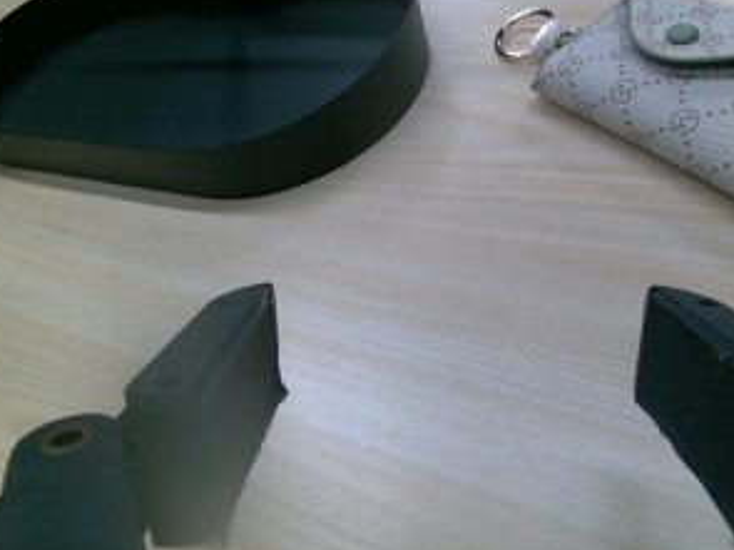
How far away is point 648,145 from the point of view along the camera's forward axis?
17.8 cm

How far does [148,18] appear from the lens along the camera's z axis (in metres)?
0.371

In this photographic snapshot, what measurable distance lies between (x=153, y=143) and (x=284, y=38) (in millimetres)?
91

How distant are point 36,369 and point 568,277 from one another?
0.660 feet

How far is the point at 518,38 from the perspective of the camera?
0.802ft

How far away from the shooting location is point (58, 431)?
6.7 centimetres

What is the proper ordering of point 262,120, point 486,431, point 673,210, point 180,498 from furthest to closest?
point 262,120 → point 673,210 → point 486,431 → point 180,498

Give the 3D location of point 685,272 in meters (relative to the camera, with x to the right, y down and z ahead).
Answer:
(0.097, -0.001, 0.157)

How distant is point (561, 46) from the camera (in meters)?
0.222

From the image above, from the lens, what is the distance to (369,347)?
17.8 centimetres

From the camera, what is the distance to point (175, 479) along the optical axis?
7.1 cm

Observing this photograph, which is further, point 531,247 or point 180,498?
point 531,247

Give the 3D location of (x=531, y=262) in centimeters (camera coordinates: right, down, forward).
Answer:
(5.5, -0.4, 17.6)

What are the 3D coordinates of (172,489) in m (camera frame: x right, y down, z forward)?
(-0.025, 0.028, 0.072)

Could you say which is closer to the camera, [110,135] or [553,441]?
[553,441]

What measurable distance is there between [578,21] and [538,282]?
143mm

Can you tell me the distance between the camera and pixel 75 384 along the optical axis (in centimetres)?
20.8

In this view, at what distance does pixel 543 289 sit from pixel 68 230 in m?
0.220

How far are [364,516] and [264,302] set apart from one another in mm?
81

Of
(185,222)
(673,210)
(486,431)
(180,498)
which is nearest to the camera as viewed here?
(180,498)

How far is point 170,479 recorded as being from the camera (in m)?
0.071

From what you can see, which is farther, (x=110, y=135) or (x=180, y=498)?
(x=110, y=135)

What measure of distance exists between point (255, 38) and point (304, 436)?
0.779 ft
